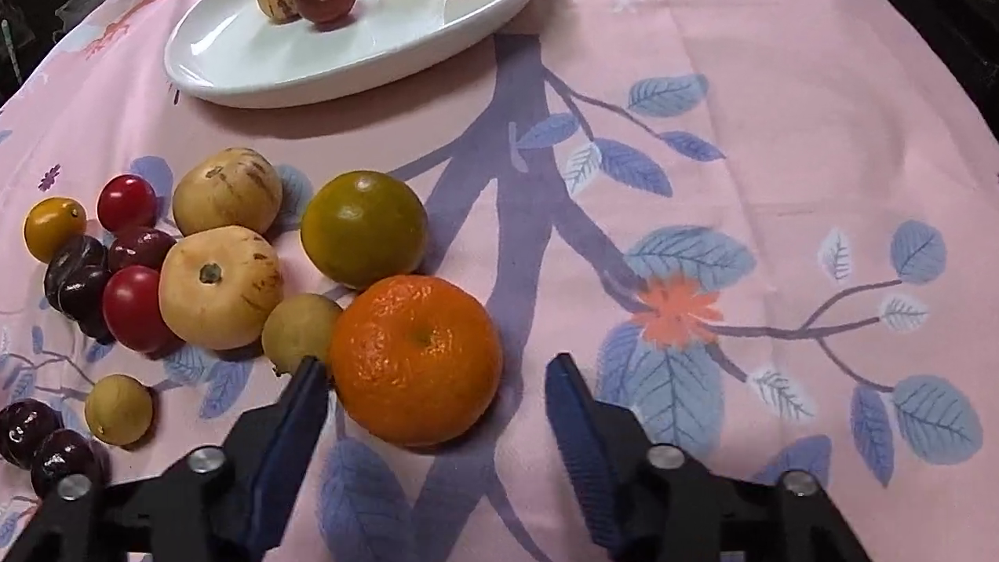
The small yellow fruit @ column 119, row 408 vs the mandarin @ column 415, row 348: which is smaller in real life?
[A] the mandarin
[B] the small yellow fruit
B
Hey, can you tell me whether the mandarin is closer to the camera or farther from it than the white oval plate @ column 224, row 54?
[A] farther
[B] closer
B
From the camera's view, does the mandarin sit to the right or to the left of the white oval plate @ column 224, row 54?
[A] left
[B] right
B
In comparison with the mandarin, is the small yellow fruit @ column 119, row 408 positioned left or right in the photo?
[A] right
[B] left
B
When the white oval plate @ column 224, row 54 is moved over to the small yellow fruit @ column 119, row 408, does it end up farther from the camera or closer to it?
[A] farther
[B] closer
B
